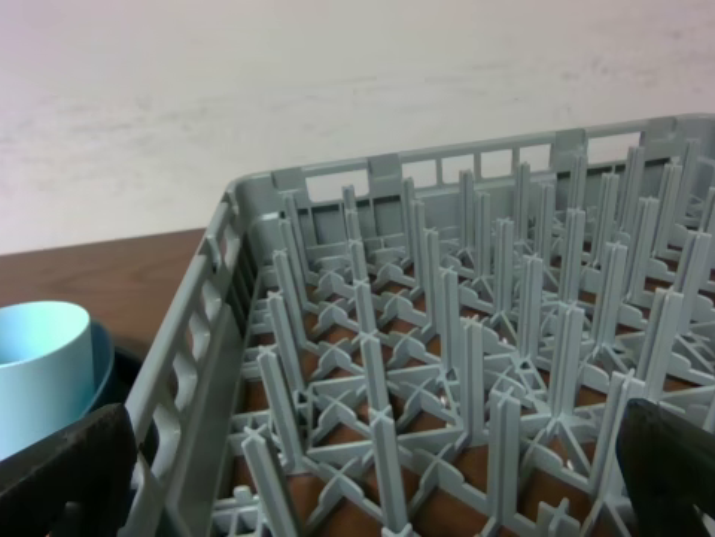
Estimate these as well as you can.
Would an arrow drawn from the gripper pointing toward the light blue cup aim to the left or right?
left
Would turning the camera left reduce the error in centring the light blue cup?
yes
